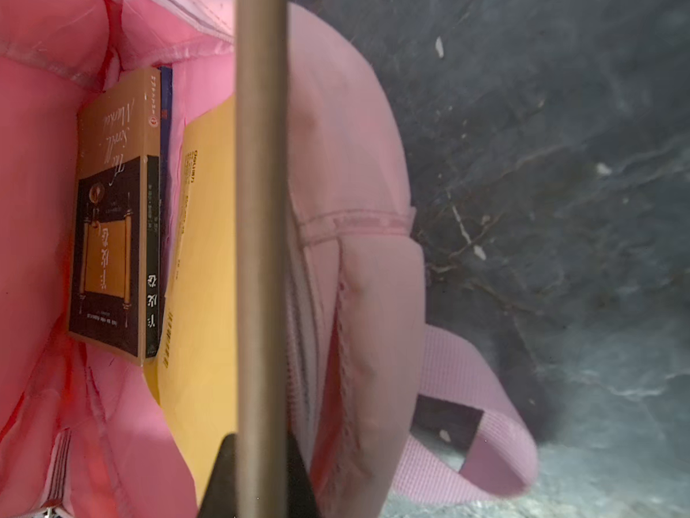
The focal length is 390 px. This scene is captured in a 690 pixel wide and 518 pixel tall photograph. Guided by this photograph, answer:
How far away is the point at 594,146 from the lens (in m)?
0.158

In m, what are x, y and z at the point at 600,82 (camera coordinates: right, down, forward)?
(0.086, -0.059, 0.156)

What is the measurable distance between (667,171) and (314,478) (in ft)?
0.464

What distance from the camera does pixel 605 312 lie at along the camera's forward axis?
159 mm

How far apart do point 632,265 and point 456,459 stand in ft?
0.324

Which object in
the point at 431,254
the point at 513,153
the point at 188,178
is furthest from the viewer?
the point at 431,254

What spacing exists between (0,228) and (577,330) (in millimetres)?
281

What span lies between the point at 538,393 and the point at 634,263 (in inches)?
2.13

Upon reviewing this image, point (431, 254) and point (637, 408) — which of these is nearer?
point (637, 408)

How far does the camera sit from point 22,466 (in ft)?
0.633

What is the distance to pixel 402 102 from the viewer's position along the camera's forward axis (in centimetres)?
19.7

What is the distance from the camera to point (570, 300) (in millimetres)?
164

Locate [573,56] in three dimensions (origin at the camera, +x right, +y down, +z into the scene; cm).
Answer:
(8.0, -7.0, 16.0)

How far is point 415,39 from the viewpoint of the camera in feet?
0.632

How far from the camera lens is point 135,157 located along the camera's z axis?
18.0 centimetres

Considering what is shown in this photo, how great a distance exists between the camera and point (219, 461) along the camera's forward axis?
79 millimetres

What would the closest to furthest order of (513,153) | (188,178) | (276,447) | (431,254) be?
(276,447) → (188,178) → (513,153) → (431,254)

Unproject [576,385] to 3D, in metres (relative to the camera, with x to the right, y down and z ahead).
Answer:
(0.079, 0.041, 0.164)

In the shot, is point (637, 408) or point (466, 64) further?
point (466, 64)

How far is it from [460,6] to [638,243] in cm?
11.2

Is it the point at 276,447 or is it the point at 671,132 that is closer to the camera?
the point at 276,447

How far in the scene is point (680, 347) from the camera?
149 millimetres

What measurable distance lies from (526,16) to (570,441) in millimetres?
150
